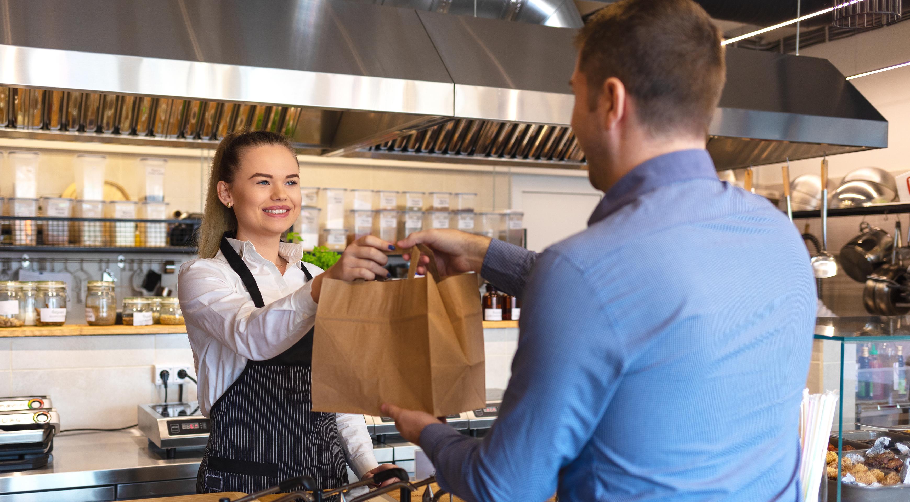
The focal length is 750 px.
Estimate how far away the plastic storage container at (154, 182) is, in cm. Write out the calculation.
Opposite edges: (153, 157), (150, 201)
Real span ≈ 24.5 cm
Span in the image = √((153 − 150)² + (201 − 157)²) = 44 px
Depth = focal length × real span / span in the image = 750 × 24.5 / 44 = 417.6 cm
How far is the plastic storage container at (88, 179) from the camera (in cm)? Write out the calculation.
Opposite edges: (90, 154), (90, 200)
Real span ≈ 24.3 cm
Span in the image = 200 − 154 = 46 px
Depth = focal length × real span / span in the image = 750 × 24.3 / 46 = 396.2 cm
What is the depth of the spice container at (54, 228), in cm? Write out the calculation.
Opposite edges: (56, 197), (54, 244)
Real span ≈ 25.1 cm
Span in the image = √((56 − 54)² + (244 − 197)²) = 47 px
Depth = focal length × real span / span in the image = 750 × 25.1 / 47 = 400.5 cm
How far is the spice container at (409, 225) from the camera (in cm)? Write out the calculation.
Opposite edges: (406, 210), (406, 237)
Real span ≈ 15.7 cm
Span in the image = 237 − 210 = 27 px
Depth = focal length × real span / span in the image = 750 × 15.7 / 27 = 436.1 cm
